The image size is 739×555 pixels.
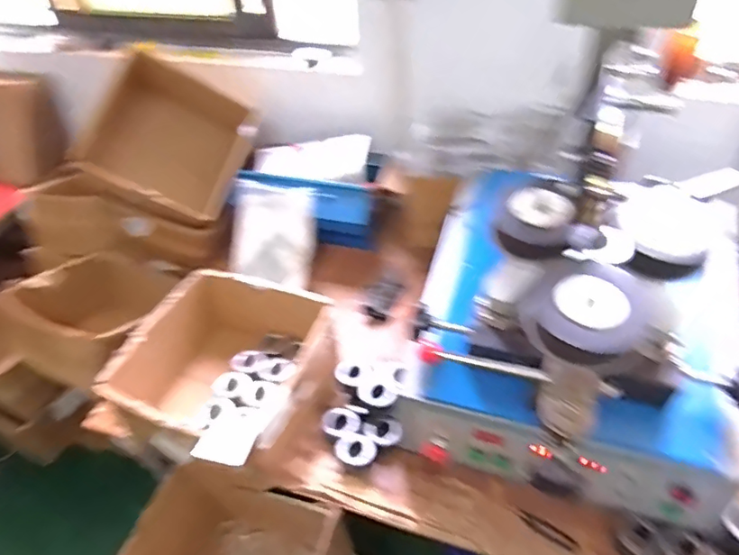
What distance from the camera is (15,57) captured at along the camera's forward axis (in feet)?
5.71

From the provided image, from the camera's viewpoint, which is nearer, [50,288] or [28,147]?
[50,288]

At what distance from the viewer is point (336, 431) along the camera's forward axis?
979 mm

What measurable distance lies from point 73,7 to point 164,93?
635 mm

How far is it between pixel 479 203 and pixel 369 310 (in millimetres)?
352

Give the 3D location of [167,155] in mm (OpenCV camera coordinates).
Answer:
(-499, -301, 1320)

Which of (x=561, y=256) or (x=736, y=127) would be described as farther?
(x=736, y=127)

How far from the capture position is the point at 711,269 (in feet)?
2.99

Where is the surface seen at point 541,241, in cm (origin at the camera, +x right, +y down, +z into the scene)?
(23.3, -5.0, 72.8)

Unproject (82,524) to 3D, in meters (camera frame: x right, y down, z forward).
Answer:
(-0.888, 0.765, 1.656)

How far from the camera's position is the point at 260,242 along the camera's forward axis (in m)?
1.28

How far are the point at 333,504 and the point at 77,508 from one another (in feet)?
3.96

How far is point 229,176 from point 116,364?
57.8 cm

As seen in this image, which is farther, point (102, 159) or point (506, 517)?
point (102, 159)

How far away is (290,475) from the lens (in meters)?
0.94

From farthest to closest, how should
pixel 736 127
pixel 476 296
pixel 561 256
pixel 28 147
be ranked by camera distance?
pixel 28 147 > pixel 736 127 > pixel 476 296 > pixel 561 256

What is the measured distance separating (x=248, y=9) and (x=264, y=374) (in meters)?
0.99

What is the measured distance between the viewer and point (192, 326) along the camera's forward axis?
1.09 metres

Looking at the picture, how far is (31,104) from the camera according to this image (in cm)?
180.6

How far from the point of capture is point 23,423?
143.9 cm

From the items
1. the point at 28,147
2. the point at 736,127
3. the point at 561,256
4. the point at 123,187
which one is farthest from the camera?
the point at 28,147

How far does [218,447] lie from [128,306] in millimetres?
902

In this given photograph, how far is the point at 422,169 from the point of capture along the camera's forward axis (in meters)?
1.29
